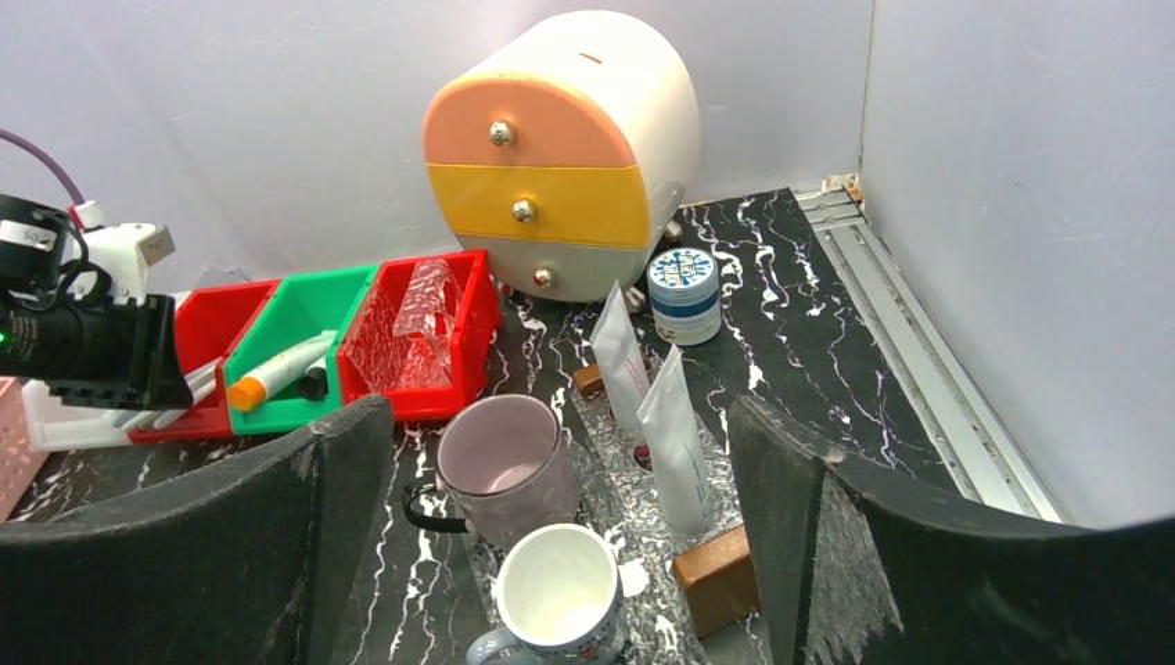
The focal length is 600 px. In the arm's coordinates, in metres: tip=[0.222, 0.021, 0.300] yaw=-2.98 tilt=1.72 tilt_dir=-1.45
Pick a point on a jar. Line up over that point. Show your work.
Jar: pixel (686, 294)
Where the gripper would land: below the image
Gap right in the image ~ 0.050 m
Gap up in the image ~ 0.321 m
Image right, in the arm's axes = (cos(yaw), sin(yaw)) = (cos(-2.98), sin(-2.98)) = (-0.987, -0.161)
Image up, in the arm's axes = (-sin(yaw), cos(yaw)) = (0.161, -0.987)
Move = gap right * image right + gap up * image up = 0.050 * (-0.987, -0.161) + 0.321 * (0.161, -0.987) = (0.002, -0.325) m
Target = tip + move = (0.222, 0.021) + (0.002, -0.325) = (0.224, -0.304) m
Length of the move = sqrt(0.002**2 + (-0.325)**2) = 0.325 m
Lined up already (within 0.02 m)? 0.325 >= 0.02, so no
